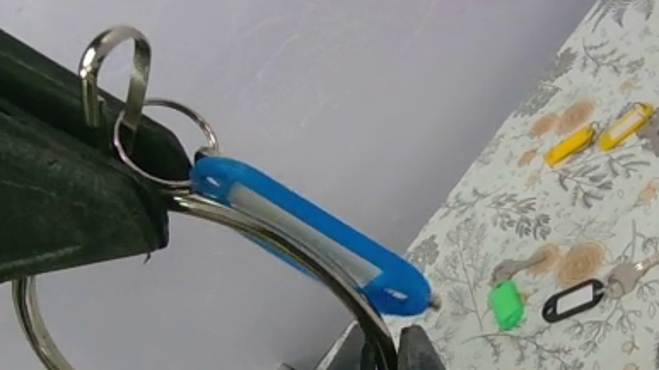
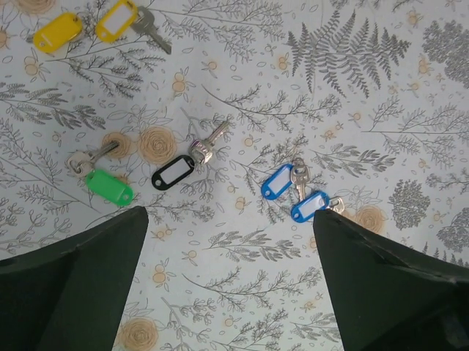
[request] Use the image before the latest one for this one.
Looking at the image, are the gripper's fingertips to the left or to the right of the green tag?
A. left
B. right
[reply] A
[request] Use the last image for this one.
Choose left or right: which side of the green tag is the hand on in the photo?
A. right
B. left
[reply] A
